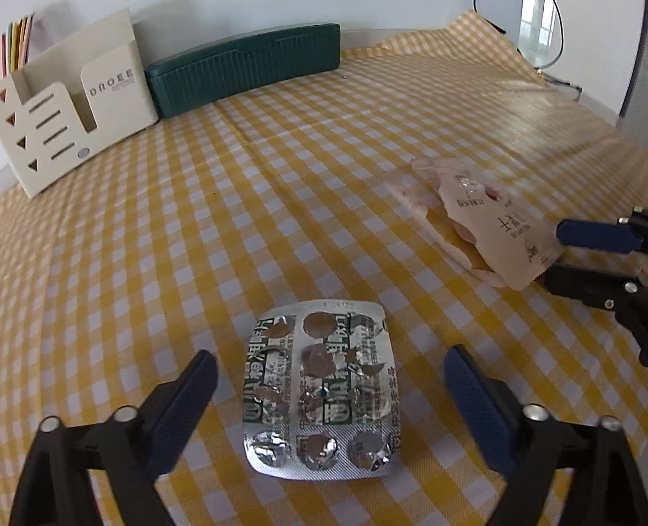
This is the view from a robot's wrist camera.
What's the distance to the spot at pixel 472,378 from the camera position, in millimetres? Tell me briefly.
82 millimetres.
Distance of the spot at pixel 161,289 from the lens, in millimetres? Tell me briefly.
Close to 149 millimetres.
Check: the spot at pixel 155,344 nearer than 300 millimetres to camera?
Yes
Along the optical axis, what's the offset from the spot at pixel 564,233 to the spot at pixel 443,60, in millimetres? Answer in a sentence.
The spot at pixel 443,60 is farther by 299 millimetres.
